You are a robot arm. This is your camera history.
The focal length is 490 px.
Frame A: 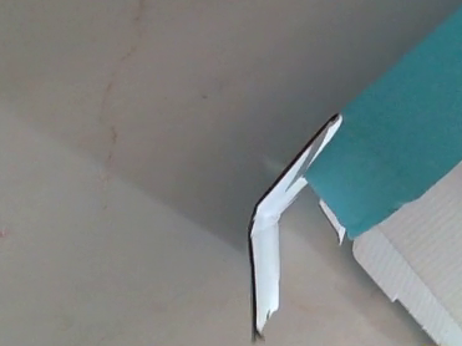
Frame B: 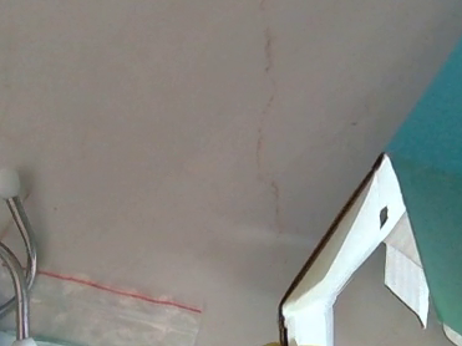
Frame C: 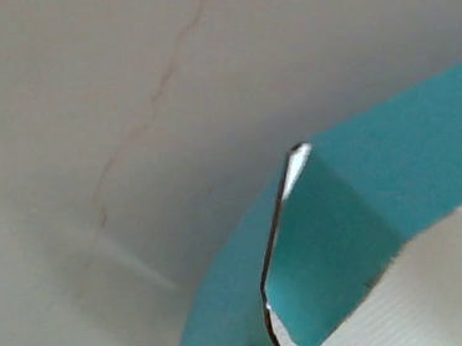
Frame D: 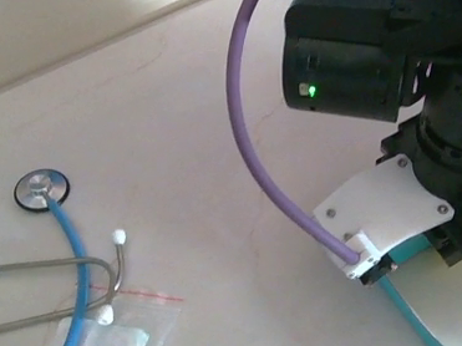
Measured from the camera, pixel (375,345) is 32.2 centimeters away.
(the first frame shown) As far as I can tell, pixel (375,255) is 24.5 centimeters from the camera.
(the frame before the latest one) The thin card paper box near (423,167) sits 8.1 centimeters from the camera.
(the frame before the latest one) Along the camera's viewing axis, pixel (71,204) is 19.2 centimeters out.
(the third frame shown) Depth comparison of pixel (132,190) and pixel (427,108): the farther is pixel (132,190).
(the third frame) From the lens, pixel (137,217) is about 20.0 centimeters away.
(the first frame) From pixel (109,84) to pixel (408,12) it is 15.5 centimeters.
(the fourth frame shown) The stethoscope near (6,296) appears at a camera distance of 39.3 centimeters.
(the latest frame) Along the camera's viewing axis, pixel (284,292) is 36.0 centimeters out.
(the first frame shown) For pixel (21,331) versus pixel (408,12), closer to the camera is pixel (21,331).
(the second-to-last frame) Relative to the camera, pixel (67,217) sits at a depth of 19.1 centimeters.
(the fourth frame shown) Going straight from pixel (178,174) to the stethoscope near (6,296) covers 16.8 centimeters.
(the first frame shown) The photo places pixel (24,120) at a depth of 21.4 centimeters.
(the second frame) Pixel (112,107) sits 22.2 centimeters from the camera.
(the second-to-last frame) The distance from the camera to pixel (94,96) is 19.7 centimeters.
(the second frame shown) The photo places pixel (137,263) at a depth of 21.5 centimeters.
